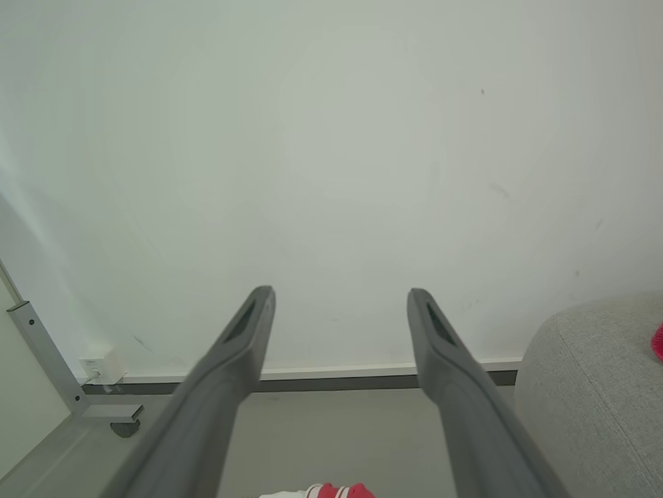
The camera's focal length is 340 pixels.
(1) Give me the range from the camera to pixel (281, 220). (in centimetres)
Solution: approximately 68.7 centimetres
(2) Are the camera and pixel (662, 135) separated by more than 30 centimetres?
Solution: yes
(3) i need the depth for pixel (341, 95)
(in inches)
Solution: approximately 22.9 inches
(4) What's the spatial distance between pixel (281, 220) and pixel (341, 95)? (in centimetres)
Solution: approximately 25.4 centimetres
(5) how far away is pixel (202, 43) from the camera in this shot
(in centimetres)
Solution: approximately 60.2 centimetres
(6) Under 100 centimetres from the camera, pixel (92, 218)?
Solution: yes
